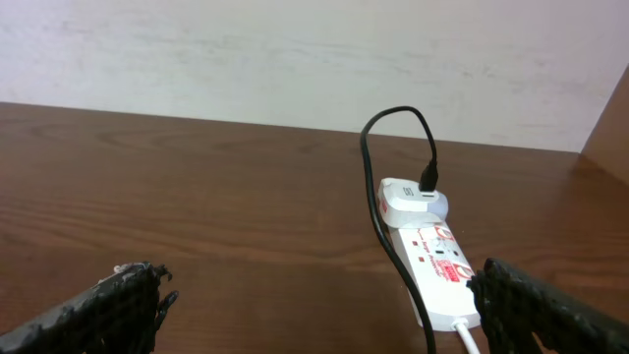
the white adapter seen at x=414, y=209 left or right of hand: Right
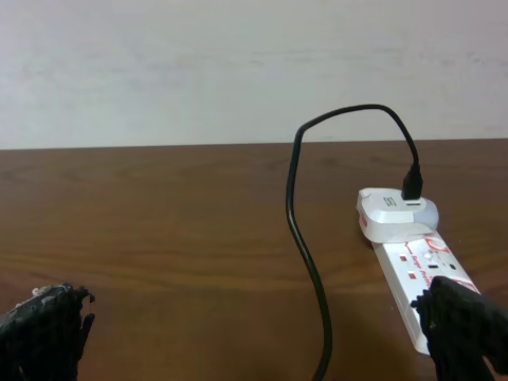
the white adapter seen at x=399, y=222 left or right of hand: Right
